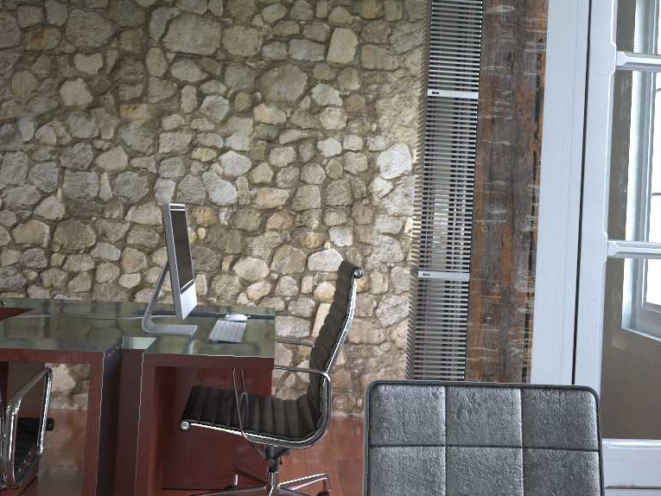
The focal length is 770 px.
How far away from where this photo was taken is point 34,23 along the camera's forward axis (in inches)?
176

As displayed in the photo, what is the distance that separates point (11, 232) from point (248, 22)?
185cm

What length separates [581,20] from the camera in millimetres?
1683

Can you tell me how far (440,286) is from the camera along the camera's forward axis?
1706 millimetres

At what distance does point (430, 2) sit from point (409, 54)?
304 centimetres

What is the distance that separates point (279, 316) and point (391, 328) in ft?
2.25

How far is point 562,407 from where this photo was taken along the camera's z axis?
1389 mm

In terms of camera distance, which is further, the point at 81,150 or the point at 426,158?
the point at 81,150

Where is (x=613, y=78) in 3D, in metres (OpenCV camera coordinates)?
(0.65, -0.39, 1.71)

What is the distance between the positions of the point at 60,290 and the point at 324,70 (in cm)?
203

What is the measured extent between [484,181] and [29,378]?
91.9 inches

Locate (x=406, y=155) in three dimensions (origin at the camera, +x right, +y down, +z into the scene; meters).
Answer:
(0.47, -0.57, 4.65)

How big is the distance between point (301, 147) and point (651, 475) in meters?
3.20

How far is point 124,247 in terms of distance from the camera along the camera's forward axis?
4.55 meters

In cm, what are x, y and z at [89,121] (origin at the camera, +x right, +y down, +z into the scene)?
(-141, -74, 450)

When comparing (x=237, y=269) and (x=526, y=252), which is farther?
(x=237, y=269)

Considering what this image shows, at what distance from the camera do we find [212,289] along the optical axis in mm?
4600

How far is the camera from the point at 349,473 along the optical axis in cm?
366

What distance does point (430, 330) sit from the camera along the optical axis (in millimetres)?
1685

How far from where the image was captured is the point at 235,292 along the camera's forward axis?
15.1 feet

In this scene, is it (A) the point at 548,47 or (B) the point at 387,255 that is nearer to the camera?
(A) the point at 548,47
